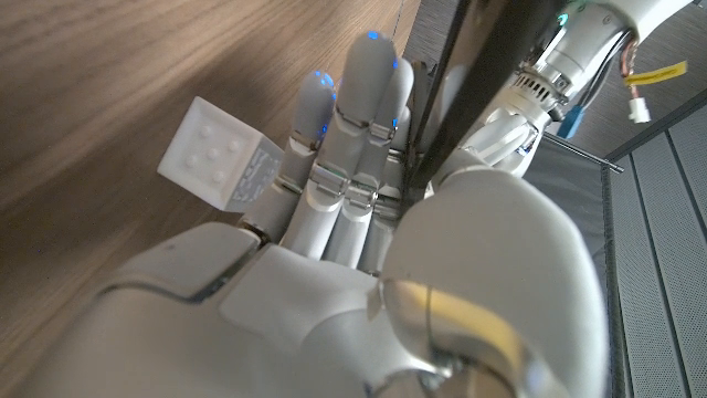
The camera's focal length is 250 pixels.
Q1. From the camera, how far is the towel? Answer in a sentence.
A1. I don't see the towel anywhere in the frame.

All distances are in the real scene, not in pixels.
Q2. Measure how far the spot at pixel (356, 228) and the spot at pixel (138, 154) are from each other. Answer in a sentence.
A2. Between the spot at pixel (356, 228) and the spot at pixel (138, 154), the distance is 14.0cm.

Q3. Estimate how far from the lens the small white dotted block is. Answer in a sentence.
A3. The distance from the camera to the small white dotted block is 16.1cm.

